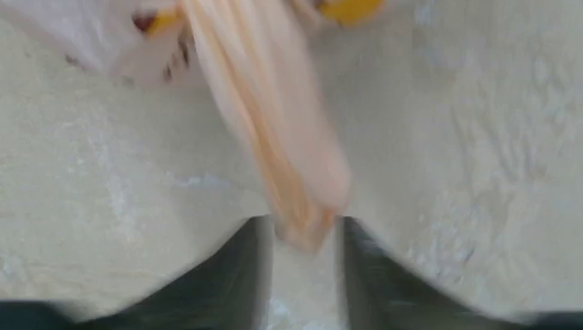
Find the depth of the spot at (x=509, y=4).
24 cm

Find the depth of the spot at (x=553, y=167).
25 cm

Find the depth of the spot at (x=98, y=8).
16 cm

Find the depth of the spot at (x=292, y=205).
15 cm

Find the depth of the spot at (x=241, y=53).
14 cm

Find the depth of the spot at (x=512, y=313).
26 cm

